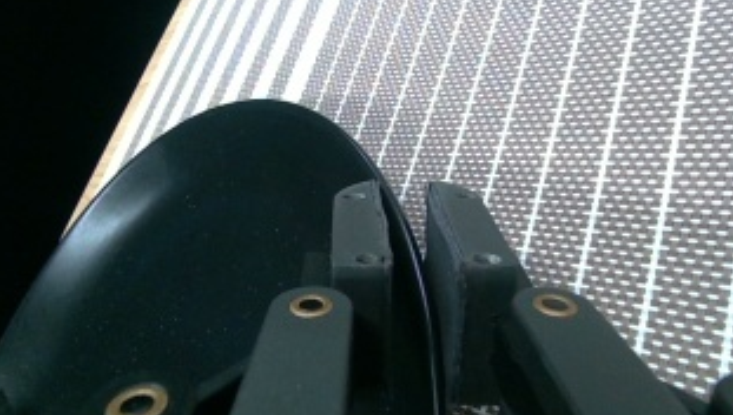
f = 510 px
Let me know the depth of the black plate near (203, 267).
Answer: Around 7.3in
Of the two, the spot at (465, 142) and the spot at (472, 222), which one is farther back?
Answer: The spot at (465, 142)
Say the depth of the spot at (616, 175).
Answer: Around 4.2in
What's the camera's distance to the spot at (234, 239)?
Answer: Around 7.0in
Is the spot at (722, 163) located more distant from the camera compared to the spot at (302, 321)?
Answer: Yep
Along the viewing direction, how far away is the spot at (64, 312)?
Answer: Around 8.2in
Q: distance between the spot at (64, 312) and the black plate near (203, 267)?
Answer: Around 2.9in
